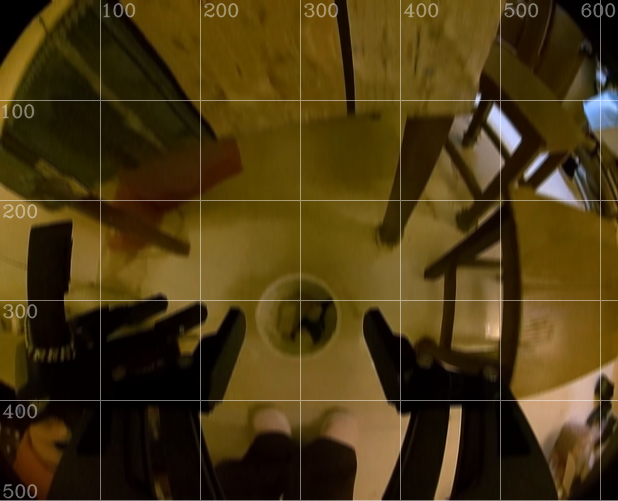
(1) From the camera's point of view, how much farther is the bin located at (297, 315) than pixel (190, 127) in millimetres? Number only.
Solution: 380
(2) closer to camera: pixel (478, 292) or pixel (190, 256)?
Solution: pixel (478, 292)
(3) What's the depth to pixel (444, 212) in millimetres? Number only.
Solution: 622
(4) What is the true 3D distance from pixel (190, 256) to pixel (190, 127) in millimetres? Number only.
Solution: 633
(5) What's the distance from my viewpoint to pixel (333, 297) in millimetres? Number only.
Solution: 464
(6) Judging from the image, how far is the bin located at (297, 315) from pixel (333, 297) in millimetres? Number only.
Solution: 140
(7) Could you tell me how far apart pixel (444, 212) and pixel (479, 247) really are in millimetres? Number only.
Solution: 357
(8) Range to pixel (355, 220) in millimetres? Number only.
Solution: 667
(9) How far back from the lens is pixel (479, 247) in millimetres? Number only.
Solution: 314
